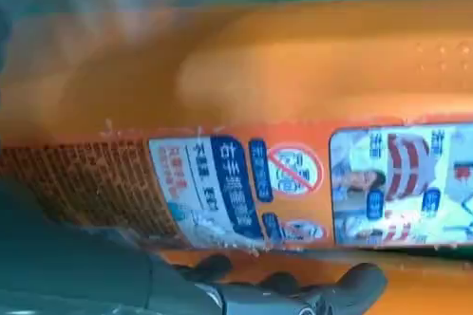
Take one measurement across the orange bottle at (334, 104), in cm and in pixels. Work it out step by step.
Actual size: about 7.2 cm
Endpoints: (334, 1), (334, 246)
Size in pixels = 246 - 1 = 245 px
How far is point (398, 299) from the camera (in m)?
0.15
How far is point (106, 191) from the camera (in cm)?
12.7
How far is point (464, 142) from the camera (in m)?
0.10
